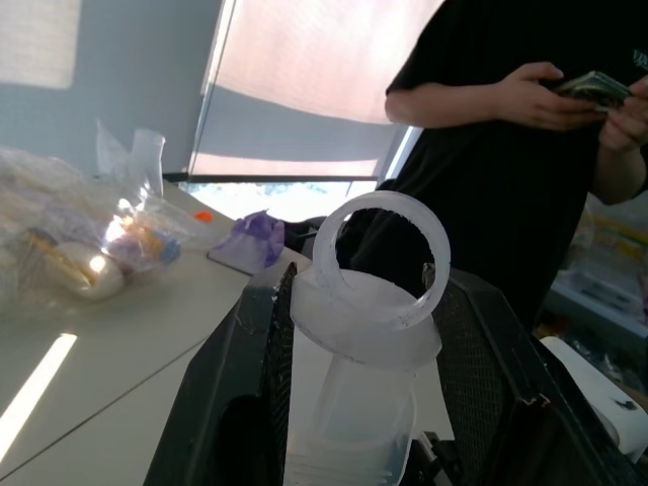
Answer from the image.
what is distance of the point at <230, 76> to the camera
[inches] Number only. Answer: 42.1
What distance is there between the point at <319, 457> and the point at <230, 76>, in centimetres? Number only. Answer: 111.8
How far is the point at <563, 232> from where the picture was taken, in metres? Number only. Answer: 0.828
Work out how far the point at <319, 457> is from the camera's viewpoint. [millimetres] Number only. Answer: 105
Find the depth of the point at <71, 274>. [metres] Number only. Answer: 0.421
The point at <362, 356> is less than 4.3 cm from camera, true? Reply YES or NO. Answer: NO
